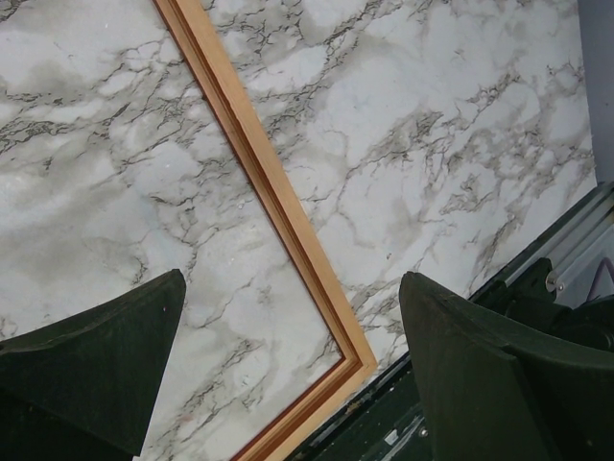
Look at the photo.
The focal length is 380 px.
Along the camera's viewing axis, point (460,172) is 40.1cm out.
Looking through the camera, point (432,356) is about 11.2cm away.
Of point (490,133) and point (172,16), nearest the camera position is point (172,16).
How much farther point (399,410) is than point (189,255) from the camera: 13.2cm.
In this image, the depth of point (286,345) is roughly 31.3cm.
